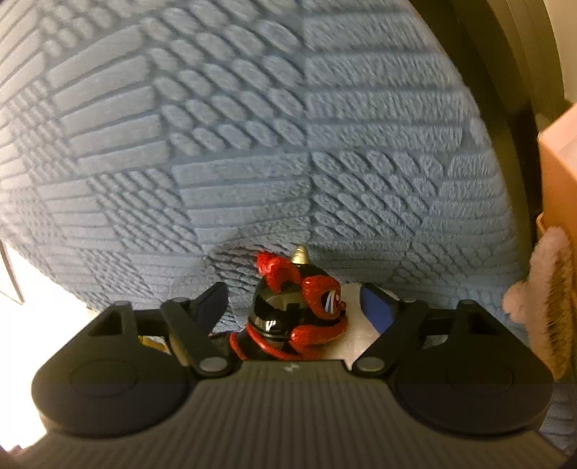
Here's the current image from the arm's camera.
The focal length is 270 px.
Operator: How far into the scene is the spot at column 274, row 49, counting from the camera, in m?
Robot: approximately 0.08 m
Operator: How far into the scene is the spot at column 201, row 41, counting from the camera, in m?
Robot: approximately 0.08 m
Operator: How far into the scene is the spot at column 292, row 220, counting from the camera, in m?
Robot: approximately 0.14 m
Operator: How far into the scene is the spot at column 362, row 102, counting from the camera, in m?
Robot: approximately 0.09 m
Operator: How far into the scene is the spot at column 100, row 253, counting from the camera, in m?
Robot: approximately 0.18 m
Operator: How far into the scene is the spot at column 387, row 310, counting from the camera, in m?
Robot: approximately 0.10 m
